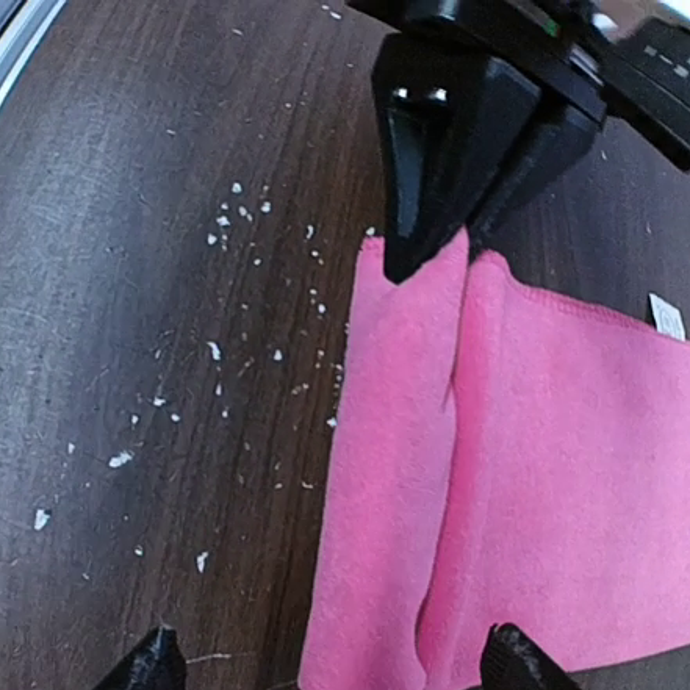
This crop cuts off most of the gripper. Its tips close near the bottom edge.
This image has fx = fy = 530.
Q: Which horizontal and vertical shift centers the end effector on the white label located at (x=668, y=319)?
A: 18 centimetres right and 2 centimetres up
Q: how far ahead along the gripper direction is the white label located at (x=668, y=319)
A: 17 centimetres
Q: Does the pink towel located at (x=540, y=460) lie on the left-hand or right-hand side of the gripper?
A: right
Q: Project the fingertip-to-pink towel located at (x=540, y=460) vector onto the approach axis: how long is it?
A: 10 centimetres
